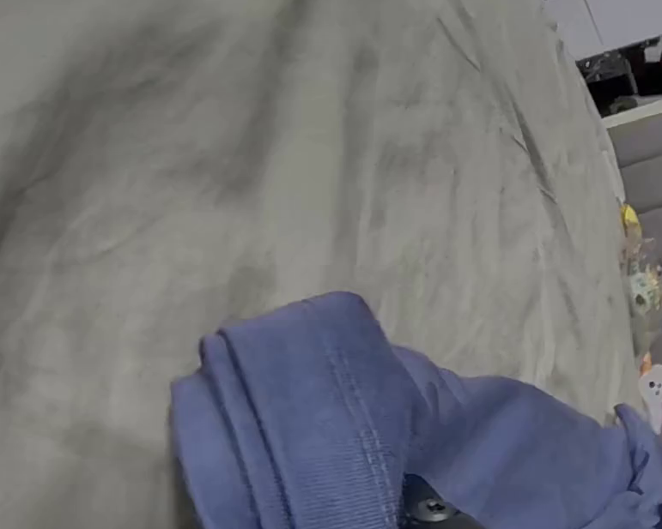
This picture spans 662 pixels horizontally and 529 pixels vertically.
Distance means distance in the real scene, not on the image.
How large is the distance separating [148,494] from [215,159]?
0.083m

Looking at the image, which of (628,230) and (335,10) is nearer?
(335,10)

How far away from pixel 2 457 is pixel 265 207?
0.092 metres

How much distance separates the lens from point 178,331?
0.105 metres

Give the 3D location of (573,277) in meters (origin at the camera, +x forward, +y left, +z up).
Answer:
(0.455, -0.245, -0.013)

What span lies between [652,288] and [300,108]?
0.891 metres

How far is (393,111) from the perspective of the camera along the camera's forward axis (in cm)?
21.2

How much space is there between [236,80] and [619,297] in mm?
785

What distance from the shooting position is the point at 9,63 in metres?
0.083

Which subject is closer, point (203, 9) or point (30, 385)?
point (30, 385)

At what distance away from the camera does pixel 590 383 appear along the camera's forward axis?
0.434m

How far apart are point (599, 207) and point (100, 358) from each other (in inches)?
32.31

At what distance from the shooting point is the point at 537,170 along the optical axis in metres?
0.420

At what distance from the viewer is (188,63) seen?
0.122 metres

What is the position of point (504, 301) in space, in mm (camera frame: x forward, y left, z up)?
(273, -101, -22)

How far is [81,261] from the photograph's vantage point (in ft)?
0.297

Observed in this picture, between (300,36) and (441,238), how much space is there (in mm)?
111

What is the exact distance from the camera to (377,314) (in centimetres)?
16.6

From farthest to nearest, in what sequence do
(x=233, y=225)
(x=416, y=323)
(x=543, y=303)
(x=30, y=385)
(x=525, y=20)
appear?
1. (x=525, y=20)
2. (x=543, y=303)
3. (x=416, y=323)
4. (x=233, y=225)
5. (x=30, y=385)

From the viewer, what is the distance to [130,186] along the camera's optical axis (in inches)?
4.06

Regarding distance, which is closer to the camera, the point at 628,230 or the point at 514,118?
the point at 514,118

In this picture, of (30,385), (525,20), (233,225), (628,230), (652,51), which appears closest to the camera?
(30,385)

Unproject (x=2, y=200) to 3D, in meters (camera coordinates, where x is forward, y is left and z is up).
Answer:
(0.079, 0.062, 0.012)
